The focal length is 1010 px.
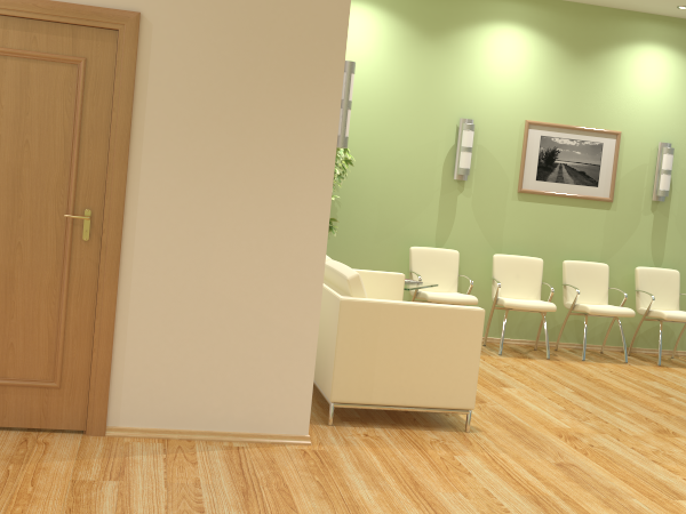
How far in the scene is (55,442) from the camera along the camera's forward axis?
195 inches

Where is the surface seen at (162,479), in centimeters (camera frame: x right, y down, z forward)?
(-80, 99, 454)

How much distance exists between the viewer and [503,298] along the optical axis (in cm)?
913

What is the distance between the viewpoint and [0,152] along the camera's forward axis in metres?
4.97

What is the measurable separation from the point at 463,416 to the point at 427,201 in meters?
3.54

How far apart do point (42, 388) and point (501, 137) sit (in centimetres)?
576

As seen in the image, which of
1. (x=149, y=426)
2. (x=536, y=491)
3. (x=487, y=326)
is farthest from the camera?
(x=487, y=326)

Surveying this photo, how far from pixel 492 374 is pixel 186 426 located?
11.4 feet

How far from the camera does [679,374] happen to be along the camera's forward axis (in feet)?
29.5

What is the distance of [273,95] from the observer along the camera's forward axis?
5.17 metres

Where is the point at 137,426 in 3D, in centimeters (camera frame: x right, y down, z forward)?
(-104, 87, 520)

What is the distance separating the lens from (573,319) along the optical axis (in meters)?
9.97

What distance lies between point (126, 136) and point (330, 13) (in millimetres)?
1207

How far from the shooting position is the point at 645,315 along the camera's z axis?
379 inches

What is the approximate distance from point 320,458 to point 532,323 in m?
5.18

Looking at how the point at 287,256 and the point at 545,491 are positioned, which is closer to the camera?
the point at 545,491

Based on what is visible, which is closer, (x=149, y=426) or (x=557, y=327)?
(x=149, y=426)

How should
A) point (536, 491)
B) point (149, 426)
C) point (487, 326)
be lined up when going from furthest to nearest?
point (487, 326)
point (149, 426)
point (536, 491)

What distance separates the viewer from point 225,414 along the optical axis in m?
5.27

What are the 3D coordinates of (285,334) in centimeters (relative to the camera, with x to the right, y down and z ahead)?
(-30, 40, 529)

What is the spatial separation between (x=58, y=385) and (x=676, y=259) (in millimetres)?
6945

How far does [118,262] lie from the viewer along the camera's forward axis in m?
5.09

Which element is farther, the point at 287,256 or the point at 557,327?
the point at 557,327
